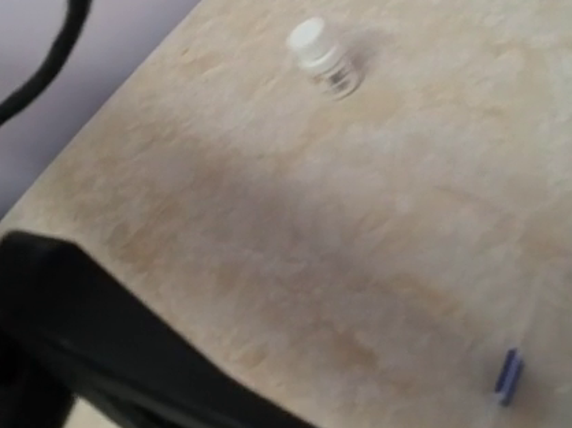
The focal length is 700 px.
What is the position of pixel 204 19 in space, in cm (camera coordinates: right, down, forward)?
(-8.5, -20.2, 70.9)

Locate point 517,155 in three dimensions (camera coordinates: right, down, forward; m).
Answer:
(0.142, -0.036, 0.416)

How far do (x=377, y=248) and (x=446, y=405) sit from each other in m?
0.115

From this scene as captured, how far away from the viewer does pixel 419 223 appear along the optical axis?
1.400 feet

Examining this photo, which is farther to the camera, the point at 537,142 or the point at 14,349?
the point at 537,142

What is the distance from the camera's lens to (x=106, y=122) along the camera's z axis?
69.4cm

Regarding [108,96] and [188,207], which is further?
[108,96]

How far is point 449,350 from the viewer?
1.213 feet

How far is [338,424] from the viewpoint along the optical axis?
1.242ft

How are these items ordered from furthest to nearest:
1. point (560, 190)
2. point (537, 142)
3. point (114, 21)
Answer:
point (114, 21) > point (537, 142) > point (560, 190)

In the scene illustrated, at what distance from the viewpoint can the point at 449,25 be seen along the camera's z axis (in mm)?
512

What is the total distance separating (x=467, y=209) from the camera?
16.29 inches

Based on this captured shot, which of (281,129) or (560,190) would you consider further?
(281,129)

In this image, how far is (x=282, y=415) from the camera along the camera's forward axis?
0.406 feet

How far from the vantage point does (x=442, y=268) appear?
40.1 cm

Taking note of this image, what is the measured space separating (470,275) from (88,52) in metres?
0.510

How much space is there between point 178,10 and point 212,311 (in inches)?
16.91

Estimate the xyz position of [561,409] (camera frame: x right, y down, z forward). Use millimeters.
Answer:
(134, 95, 320)

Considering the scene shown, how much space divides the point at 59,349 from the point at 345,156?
380 millimetres

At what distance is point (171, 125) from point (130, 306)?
1.688 feet

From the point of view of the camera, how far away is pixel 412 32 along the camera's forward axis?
1.733 ft

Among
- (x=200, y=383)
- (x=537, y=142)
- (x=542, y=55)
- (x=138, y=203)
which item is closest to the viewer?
(x=200, y=383)
